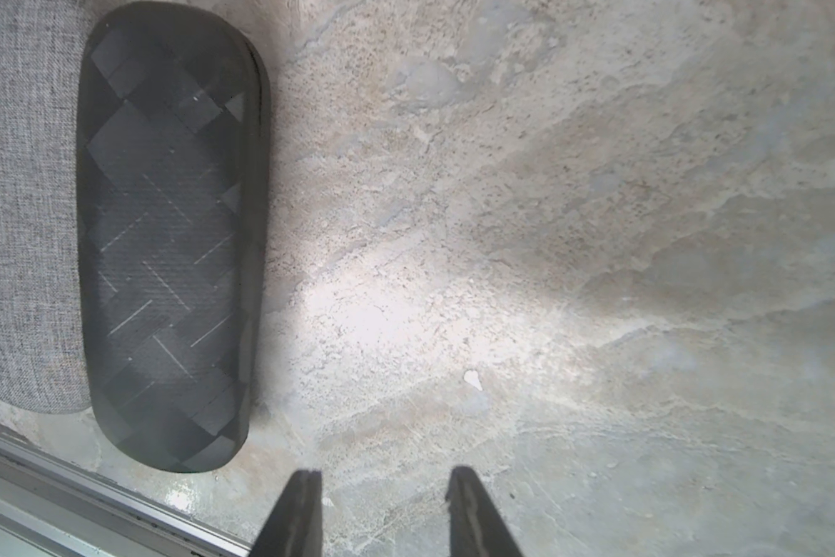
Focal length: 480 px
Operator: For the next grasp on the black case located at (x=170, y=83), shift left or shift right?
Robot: Going by the photo, left.
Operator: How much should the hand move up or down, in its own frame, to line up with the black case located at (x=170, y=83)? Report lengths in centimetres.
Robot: Target offset 5.4 centimeters up.
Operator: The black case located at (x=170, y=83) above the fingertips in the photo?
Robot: Yes.
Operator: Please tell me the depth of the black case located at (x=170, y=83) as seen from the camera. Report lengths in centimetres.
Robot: Approximately 14.9 centimeters.
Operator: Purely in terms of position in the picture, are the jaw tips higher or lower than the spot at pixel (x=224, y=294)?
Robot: The jaw tips are lower in the picture.
